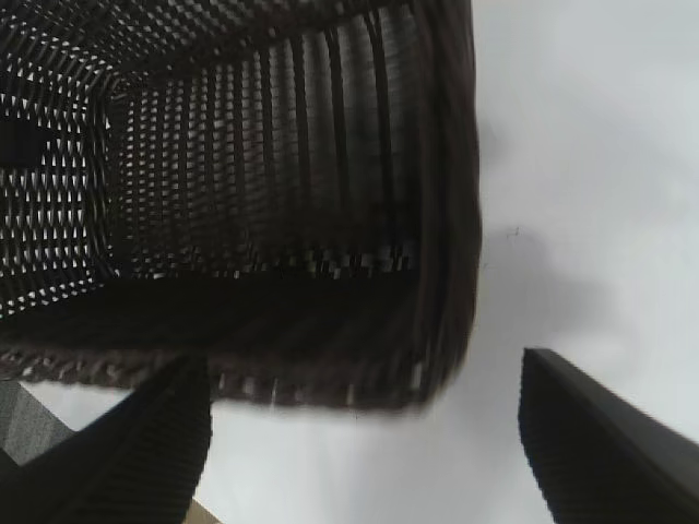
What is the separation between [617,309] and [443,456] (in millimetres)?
116

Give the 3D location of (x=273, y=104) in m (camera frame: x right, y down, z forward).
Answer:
(-0.053, -0.097, 0.372)

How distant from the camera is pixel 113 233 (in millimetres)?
429

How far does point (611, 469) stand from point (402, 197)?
0.256 meters

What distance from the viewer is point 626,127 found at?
28.6 cm

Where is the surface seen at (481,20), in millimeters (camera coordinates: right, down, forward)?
(76, -137, 336)

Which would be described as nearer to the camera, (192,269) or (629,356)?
(629,356)

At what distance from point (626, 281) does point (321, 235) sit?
174 mm

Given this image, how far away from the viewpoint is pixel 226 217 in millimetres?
384

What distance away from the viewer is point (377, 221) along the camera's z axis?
13.35 inches

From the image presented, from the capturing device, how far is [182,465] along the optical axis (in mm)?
105

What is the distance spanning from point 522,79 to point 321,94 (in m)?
0.121

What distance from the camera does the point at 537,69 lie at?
12.37 inches

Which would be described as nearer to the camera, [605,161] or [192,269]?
[605,161]

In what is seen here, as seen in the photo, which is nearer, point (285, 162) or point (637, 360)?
point (637, 360)

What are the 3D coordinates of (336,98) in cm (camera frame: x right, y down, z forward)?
(-1.0, -9.4, 35.0)

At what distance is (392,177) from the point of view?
33.5 centimetres

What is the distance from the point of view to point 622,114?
0.947 feet

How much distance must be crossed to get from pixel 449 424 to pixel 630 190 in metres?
0.151

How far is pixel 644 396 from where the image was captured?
0.261 metres
